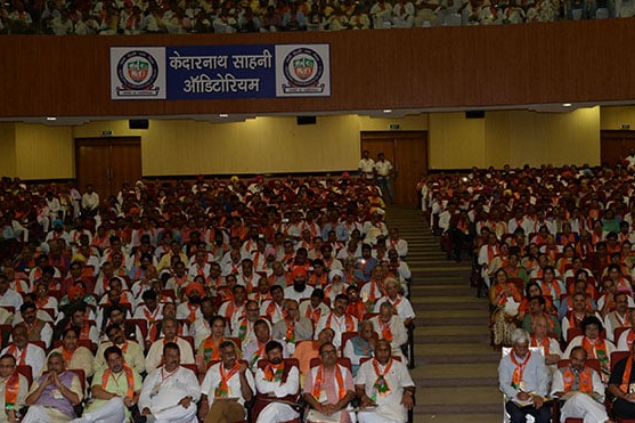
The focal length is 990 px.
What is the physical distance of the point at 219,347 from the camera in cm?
815

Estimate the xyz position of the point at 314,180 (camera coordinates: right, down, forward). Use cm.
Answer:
(-6, -62, 1996)

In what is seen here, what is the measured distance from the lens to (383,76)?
16.4 m

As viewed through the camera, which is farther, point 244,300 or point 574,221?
point 574,221

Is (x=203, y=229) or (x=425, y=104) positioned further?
(x=425, y=104)

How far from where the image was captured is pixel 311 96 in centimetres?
1650

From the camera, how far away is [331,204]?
1502 cm

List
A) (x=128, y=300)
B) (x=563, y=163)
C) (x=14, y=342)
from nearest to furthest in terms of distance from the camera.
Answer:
(x=14, y=342) < (x=128, y=300) < (x=563, y=163)

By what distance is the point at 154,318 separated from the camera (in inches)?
381

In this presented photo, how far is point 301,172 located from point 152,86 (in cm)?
754

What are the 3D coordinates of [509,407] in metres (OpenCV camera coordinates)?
(1.44, 1.47, 7.30)

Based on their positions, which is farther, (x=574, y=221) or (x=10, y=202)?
(x=10, y=202)

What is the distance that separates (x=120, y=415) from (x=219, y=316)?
1.45m

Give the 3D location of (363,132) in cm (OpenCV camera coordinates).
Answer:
(110, -189, 2381)

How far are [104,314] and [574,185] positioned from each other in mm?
9448

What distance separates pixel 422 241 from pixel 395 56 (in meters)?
3.09

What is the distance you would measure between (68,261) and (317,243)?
3067 millimetres

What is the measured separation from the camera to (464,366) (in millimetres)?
9698

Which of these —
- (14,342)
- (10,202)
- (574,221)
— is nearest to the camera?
(14,342)

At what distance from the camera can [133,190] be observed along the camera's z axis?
17797mm

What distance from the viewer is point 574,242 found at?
12.3 metres

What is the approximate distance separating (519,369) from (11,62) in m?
12.0

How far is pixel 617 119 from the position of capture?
948 inches
